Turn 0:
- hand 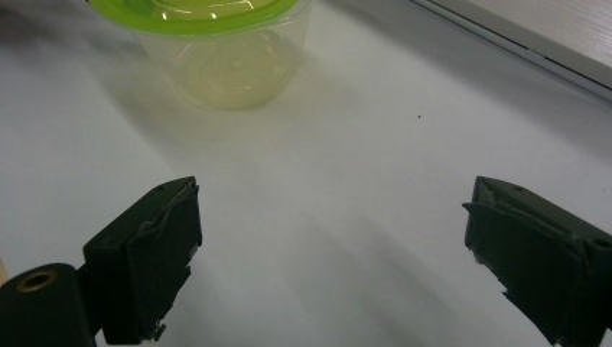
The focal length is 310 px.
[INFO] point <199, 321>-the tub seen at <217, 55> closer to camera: point <199, 321>
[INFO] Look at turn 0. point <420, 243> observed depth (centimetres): 13.5
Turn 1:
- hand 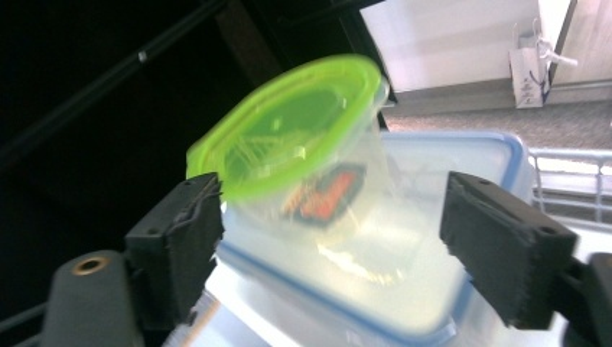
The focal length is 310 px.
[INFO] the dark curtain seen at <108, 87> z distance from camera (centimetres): 100.0
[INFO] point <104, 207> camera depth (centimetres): 108.0
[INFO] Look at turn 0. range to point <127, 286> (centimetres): 6.0
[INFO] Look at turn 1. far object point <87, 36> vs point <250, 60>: point <250, 60>
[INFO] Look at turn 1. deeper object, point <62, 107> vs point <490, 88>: point <490, 88>
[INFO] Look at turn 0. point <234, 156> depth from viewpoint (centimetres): 16.1
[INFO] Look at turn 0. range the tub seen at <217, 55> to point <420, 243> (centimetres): 16.1
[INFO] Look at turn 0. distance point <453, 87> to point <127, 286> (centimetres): 18.0
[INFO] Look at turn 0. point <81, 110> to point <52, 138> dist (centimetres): 2.1
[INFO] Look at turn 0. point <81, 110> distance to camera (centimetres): 18.0
